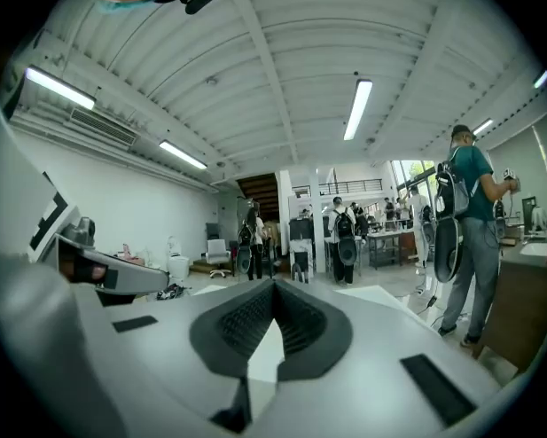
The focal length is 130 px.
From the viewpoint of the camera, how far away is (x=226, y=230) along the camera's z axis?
4.77m

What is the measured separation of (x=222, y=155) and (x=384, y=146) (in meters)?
3.95

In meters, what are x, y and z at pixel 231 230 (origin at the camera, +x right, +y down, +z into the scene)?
(-1.542, 0.447, 4.784)

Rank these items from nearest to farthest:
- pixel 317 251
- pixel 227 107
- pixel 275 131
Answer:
pixel 227 107
pixel 275 131
pixel 317 251

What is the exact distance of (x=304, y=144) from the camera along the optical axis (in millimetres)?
2623

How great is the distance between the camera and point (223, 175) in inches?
144.37

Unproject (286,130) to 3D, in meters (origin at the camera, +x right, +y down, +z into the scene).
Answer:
(0.219, -1.465, 1.948)

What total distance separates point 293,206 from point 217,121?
3.45 metres

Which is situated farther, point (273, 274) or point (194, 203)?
point (194, 203)

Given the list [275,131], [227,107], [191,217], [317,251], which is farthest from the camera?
[191,217]

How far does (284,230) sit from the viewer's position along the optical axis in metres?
3.45

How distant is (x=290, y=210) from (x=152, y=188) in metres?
4.01

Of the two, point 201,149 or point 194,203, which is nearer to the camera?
point 201,149

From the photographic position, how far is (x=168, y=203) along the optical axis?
2913mm

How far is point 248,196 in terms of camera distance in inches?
174.90

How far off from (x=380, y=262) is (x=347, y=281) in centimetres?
128.7

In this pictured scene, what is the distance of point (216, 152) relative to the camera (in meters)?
2.61

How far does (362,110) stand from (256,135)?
179.9cm

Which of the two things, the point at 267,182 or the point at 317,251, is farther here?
the point at 267,182

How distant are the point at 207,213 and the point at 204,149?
2473 millimetres

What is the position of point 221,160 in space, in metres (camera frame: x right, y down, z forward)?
(-1.141, -1.278, 2.630)

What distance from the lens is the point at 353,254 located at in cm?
200.3

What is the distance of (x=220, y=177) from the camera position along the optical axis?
3.69 meters
